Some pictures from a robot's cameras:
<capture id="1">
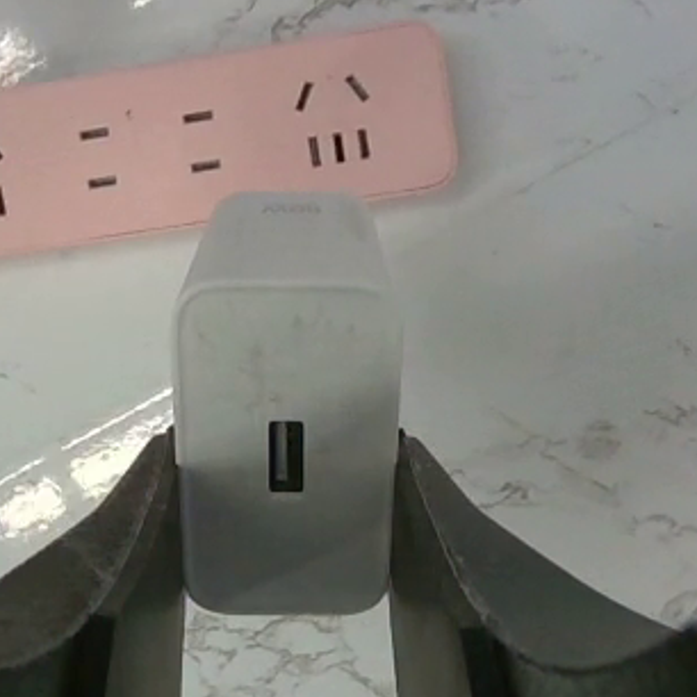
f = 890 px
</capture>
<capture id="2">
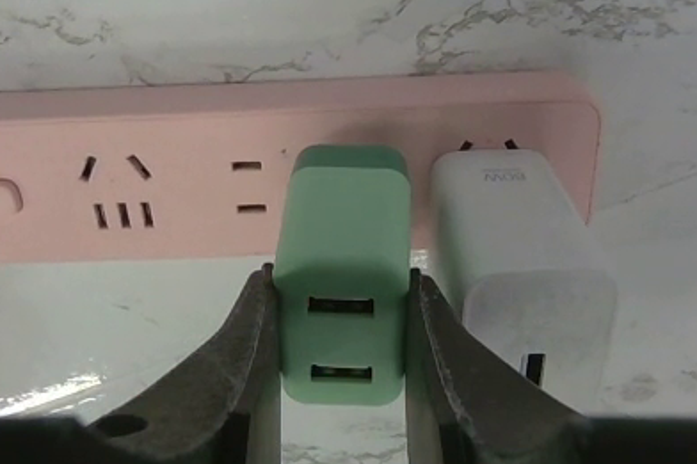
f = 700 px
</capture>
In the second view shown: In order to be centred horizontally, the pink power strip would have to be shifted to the right.
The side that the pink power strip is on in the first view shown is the left.
